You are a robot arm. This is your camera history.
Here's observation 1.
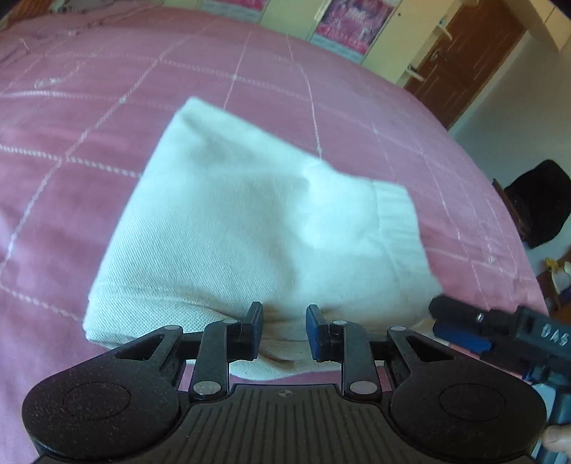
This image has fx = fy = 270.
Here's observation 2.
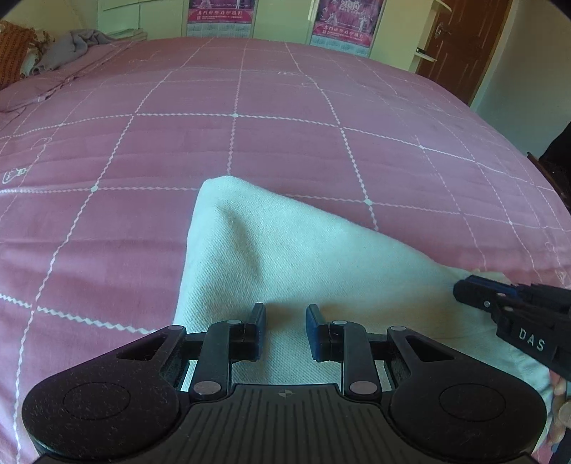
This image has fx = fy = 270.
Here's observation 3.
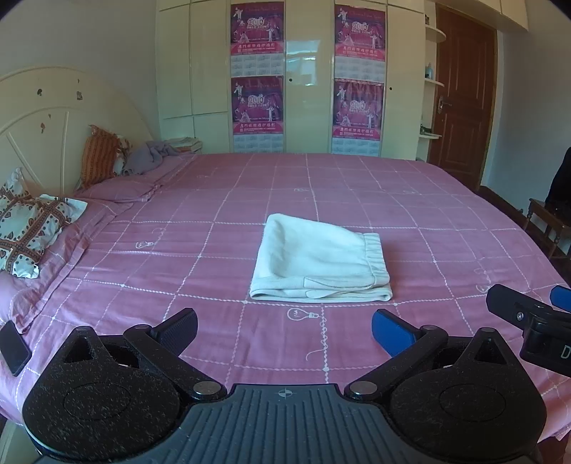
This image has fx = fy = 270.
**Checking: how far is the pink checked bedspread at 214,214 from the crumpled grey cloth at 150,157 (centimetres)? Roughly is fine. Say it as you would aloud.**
seventy-four centimetres

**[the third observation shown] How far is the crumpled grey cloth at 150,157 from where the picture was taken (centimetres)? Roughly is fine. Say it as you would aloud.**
one hundred twenty-nine centimetres

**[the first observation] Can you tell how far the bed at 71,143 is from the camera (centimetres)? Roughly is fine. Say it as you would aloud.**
twenty-two centimetres

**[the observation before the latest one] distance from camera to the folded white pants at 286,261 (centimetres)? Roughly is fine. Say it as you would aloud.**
nineteen centimetres

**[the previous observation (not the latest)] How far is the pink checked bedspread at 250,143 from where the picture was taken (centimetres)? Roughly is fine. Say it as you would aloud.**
thirty-five centimetres

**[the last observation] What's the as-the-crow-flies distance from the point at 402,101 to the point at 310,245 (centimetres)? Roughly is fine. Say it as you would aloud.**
one hundred eighty-three centimetres

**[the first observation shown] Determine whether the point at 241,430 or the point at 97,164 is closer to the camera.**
the point at 241,430

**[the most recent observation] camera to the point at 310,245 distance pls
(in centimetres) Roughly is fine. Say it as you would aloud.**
seventy-two centimetres

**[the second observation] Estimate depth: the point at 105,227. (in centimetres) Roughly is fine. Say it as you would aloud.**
twenty-two centimetres

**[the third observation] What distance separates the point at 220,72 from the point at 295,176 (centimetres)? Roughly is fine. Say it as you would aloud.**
one hundred twenty-two centimetres

